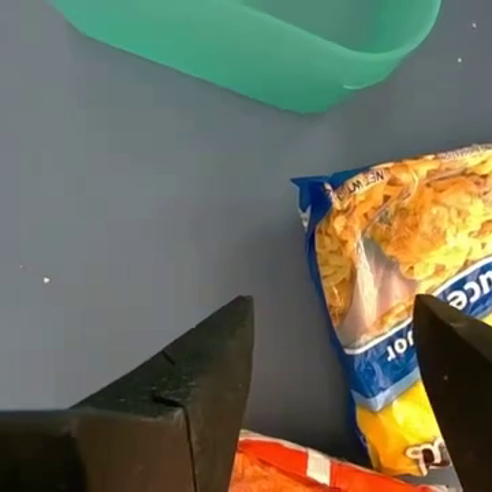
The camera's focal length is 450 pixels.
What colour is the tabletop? The tabletop is grey.
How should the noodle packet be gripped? Gently, to avoid crushing the noodles.
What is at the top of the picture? It is a green plastic container, like a bowl or bin.
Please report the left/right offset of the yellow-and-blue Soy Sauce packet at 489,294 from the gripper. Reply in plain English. For the fingers to line up with the yellow-and-blue Soy Sauce packet at 489,294, the hand should shift 5.3 cm right.
